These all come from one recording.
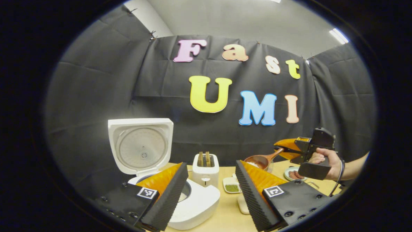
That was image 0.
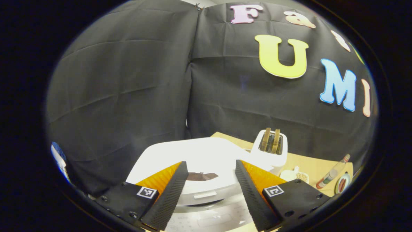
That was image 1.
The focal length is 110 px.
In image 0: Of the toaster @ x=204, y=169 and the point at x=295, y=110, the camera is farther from the point at x=295, y=110.
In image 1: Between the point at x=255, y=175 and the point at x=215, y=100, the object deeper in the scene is the point at x=215, y=100.
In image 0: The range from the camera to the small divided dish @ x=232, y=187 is 20.0 inches.
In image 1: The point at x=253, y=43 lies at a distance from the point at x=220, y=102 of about 19.9 inches.
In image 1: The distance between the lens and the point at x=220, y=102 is 29.7 inches.
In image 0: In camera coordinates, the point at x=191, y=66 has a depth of 34.5 inches.
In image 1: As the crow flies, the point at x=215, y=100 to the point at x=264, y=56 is 18.5 inches.
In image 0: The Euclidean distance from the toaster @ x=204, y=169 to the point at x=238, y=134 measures 19.4 inches.
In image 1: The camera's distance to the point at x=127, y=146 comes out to 21.5 inches.
